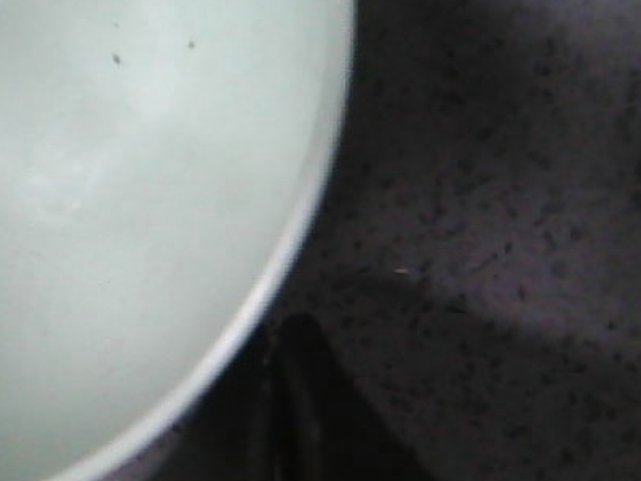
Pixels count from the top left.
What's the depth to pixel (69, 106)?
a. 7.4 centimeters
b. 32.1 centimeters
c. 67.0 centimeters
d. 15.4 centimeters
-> d
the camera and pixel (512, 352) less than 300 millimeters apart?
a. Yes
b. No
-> a
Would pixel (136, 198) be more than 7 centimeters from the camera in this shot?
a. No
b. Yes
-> b
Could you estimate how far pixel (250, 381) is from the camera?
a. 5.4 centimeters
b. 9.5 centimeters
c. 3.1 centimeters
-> b
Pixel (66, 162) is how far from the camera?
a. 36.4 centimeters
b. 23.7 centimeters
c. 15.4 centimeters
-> c
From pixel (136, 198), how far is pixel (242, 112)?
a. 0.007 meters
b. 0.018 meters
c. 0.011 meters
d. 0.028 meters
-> d
